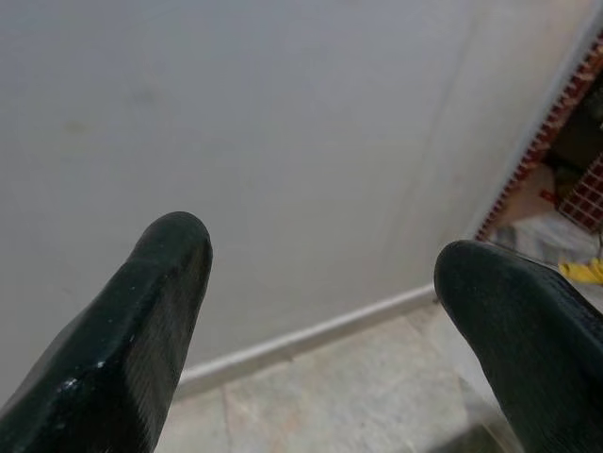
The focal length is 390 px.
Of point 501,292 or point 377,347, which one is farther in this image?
point 377,347

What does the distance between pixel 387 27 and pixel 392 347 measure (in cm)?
73.8

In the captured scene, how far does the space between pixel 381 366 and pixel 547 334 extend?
919 mm

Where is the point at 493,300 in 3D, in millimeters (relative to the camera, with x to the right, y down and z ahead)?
(41, 16, 81)

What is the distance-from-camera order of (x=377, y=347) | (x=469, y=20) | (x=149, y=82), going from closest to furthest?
(x=149, y=82), (x=469, y=20), (x=377, y=347)

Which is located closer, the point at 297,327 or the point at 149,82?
the point at 149,82

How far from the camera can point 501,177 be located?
0.848 m

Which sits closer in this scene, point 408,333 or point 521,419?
point 521,419

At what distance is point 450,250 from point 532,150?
2.849 feet

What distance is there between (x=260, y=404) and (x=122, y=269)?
84.5 cm

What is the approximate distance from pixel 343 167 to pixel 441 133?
0.205 meters

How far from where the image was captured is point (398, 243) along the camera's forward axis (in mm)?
826

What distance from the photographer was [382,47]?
497 mm

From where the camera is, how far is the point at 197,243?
3.62 inches

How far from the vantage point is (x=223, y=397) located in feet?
2.724

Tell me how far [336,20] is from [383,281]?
0.608 m

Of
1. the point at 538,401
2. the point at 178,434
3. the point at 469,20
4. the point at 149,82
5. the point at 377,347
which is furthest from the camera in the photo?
the point at 377,347

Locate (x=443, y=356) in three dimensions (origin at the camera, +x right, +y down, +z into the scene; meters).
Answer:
(0.354, 0.327, 0.947)

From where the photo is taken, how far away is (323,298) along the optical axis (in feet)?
2.734

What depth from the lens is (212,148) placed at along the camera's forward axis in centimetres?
48.4

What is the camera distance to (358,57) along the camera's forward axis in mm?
490

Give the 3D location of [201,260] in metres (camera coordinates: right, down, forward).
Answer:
(-0.025, 0.009, 0.093)

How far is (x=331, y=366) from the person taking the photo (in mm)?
903
